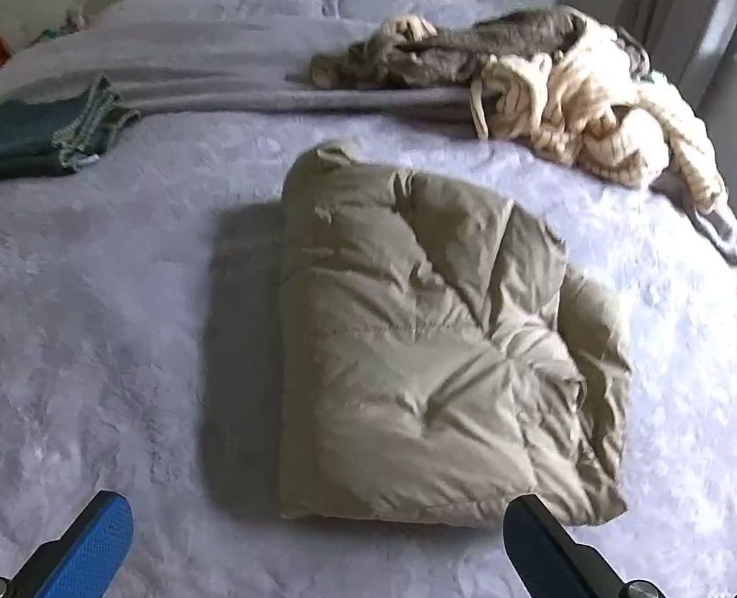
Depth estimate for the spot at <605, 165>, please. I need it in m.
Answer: roughly 0.739 m
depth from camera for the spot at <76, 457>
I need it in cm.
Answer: roughly 32.4 cm
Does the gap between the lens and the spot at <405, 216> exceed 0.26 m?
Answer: yes
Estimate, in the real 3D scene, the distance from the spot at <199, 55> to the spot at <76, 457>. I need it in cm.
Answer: roughly 82.9 cm
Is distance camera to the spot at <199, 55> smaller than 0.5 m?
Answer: no
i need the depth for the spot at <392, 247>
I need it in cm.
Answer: roughly 37.0 cm
